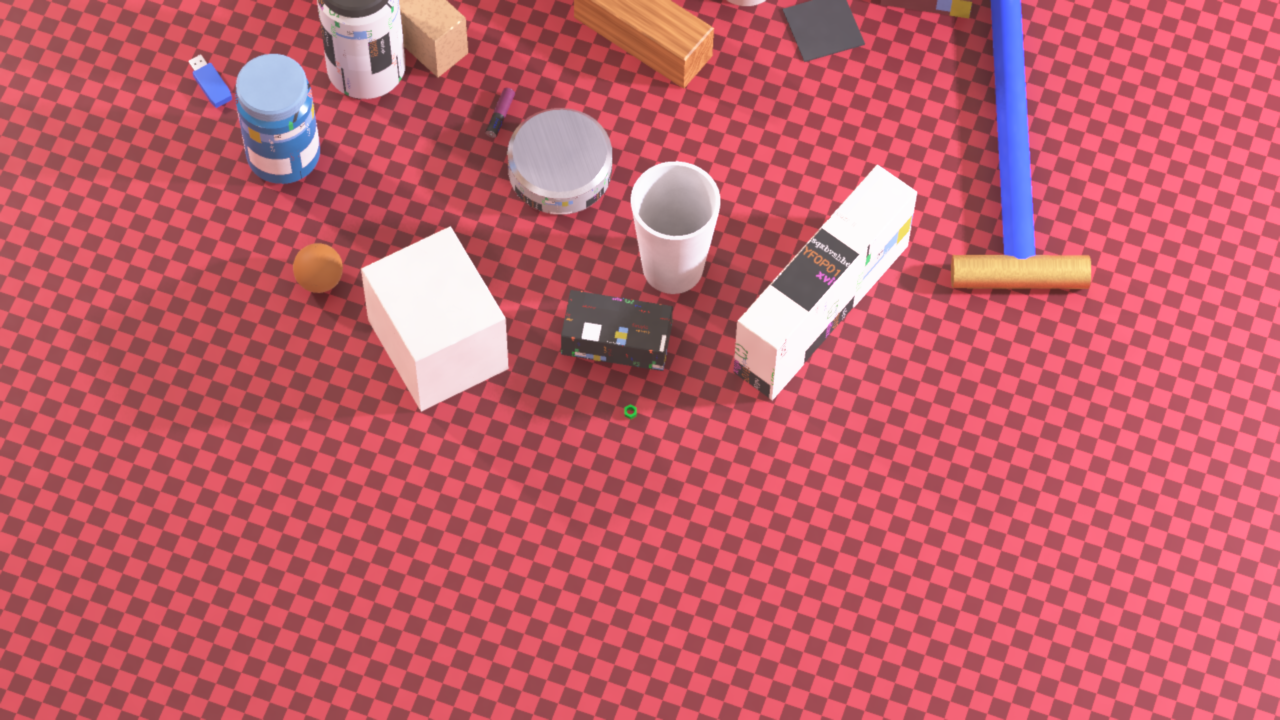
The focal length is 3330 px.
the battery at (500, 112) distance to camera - 2.75 m
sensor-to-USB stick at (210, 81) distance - 2.77 m
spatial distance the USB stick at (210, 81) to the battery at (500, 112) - 0.24 m
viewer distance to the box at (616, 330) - 2.64 m
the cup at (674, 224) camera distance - 2.69 m
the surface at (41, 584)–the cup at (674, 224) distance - 0.58 m
